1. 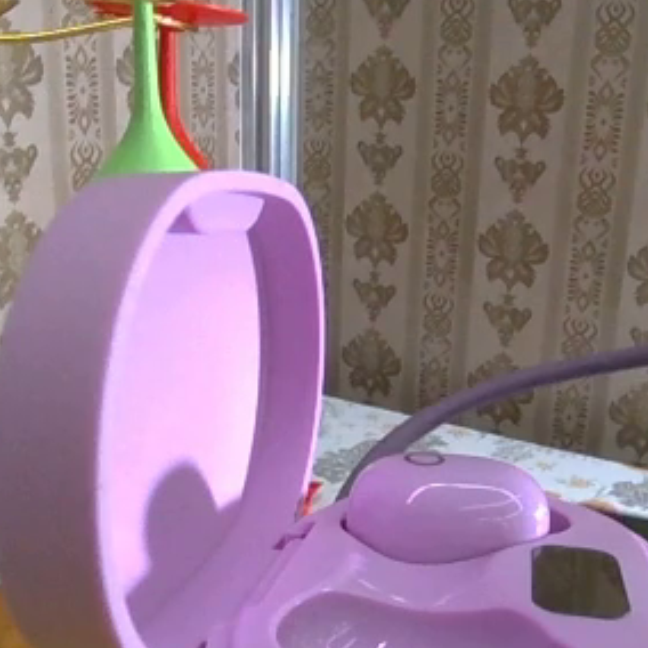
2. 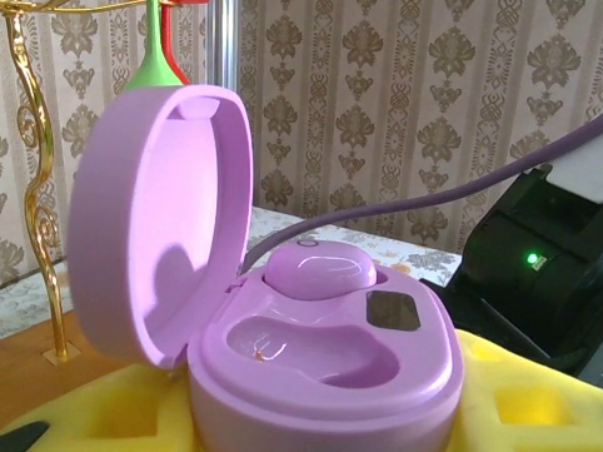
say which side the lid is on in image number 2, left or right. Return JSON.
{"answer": "left"}
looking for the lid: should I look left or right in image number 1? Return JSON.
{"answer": "left"}
